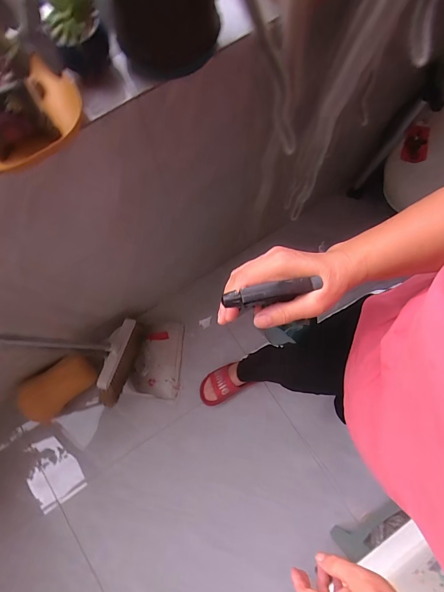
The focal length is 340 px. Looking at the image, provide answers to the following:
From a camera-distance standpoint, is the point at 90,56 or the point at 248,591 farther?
the point at 248,591

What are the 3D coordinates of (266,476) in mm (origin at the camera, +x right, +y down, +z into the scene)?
(161, 654, 1218)

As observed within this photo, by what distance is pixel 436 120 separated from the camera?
0.901m

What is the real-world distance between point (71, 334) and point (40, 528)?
72.1cm

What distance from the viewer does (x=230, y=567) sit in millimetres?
1151

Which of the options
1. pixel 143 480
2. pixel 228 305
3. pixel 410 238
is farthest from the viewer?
pixel 143 480

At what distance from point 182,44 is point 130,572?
1.470 metres

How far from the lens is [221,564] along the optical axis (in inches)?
45.42

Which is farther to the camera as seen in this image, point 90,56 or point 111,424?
point 111,424

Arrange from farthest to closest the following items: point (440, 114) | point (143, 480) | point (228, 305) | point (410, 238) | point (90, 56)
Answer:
point (143, 480), point (440, 114), point (90, 56), point (410, 238), point (228, 305)

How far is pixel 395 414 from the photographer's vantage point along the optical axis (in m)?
0.299

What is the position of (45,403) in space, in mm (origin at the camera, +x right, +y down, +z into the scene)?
(-585, 356, 1112)

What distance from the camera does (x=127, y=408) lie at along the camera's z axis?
120.2 centimetres

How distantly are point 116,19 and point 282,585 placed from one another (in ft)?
4.926

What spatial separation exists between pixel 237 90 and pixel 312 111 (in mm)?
376

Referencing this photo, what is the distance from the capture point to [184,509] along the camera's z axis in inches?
46.90

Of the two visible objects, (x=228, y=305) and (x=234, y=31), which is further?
(x=234, y=31)

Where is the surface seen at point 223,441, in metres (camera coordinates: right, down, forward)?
(0.005, 0.534, 1.238)

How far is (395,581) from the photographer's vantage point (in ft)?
2.431

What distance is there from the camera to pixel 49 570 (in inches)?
45.38

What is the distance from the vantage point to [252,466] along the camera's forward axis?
48.30 inches

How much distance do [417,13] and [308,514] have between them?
4.450 feet

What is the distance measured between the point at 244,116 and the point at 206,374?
94.2 centimetres
